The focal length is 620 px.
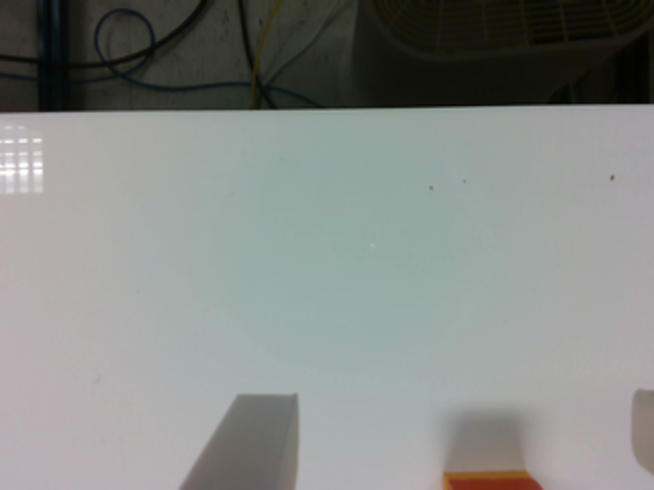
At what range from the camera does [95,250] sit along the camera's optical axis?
0.976ft

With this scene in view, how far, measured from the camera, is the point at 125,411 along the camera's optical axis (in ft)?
0.98

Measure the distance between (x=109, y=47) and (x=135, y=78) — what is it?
78 mm

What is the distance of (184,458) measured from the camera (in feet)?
0.98

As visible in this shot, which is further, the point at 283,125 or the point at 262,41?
the point at 262,41

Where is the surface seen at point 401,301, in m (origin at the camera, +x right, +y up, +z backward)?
(0.035, -0.027, -0.297)

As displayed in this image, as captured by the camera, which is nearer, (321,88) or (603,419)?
(603,419)

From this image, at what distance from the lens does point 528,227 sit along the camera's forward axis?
0.974ft

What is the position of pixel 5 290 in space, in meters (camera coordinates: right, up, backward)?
(-0.152, -0.022, -0.298)

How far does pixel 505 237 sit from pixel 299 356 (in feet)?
0.37

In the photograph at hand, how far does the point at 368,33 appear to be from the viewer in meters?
0.85

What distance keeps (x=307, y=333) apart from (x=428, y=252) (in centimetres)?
6.9

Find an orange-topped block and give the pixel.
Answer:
(491,480)

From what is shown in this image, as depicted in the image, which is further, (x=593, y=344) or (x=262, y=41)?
(x=262, y=41)

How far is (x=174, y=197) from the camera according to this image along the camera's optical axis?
0.30m

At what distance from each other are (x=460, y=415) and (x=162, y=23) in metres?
1.13

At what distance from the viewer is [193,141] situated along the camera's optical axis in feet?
0.97

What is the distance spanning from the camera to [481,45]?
802 millimetres
